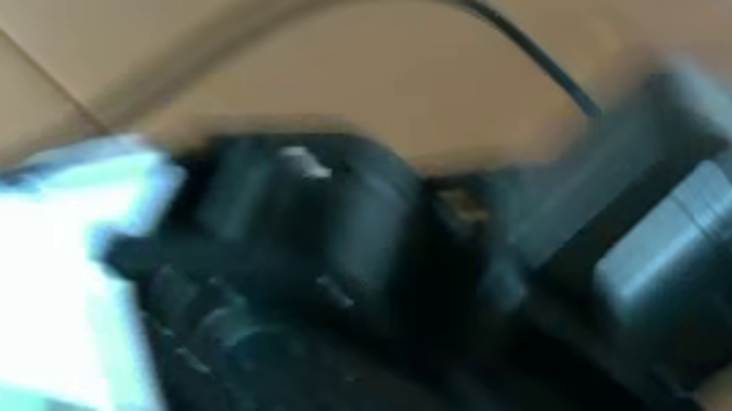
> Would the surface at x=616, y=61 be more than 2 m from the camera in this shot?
no
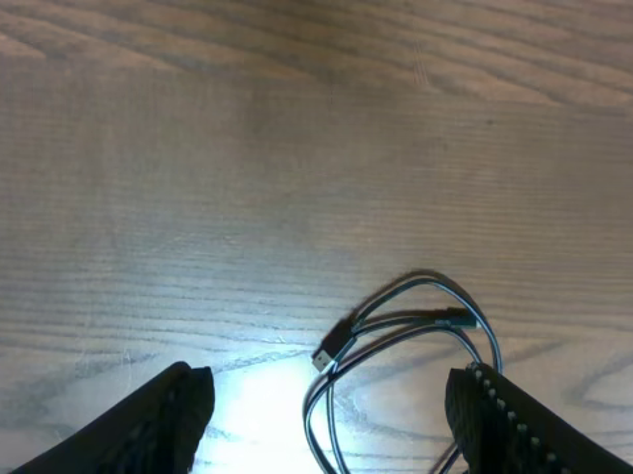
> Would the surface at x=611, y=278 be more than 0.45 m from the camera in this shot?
no
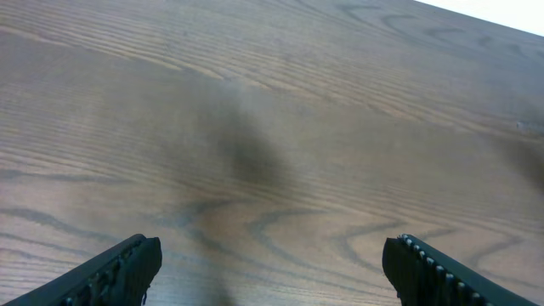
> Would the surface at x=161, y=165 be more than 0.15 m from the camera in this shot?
yes
